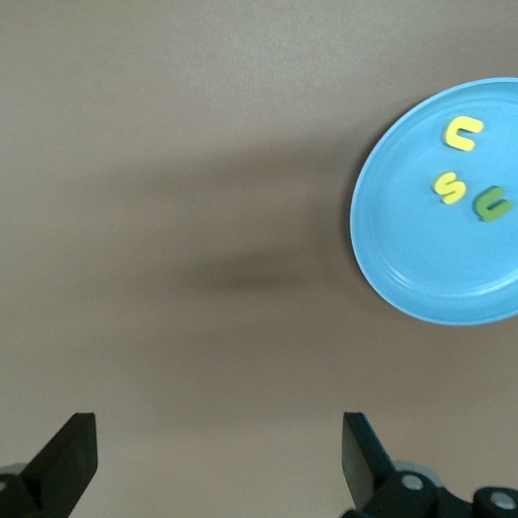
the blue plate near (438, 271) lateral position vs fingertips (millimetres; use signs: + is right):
173
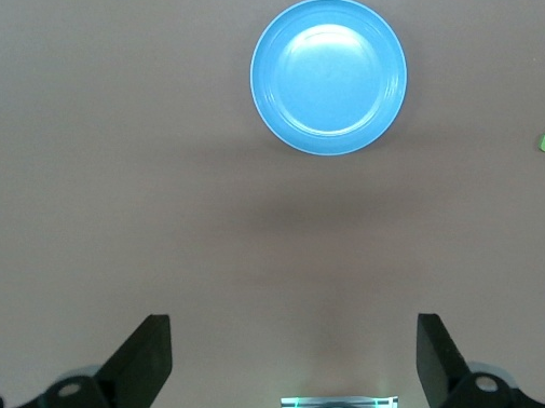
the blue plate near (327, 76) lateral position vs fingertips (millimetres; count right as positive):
17
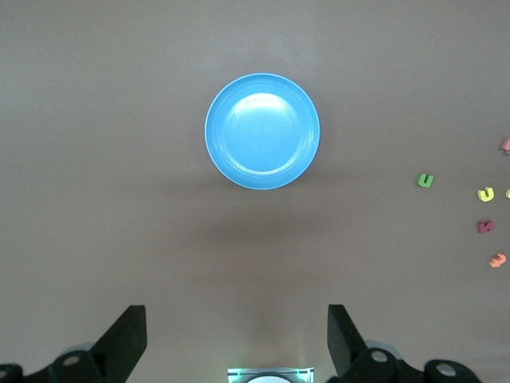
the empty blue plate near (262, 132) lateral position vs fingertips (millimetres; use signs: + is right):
19
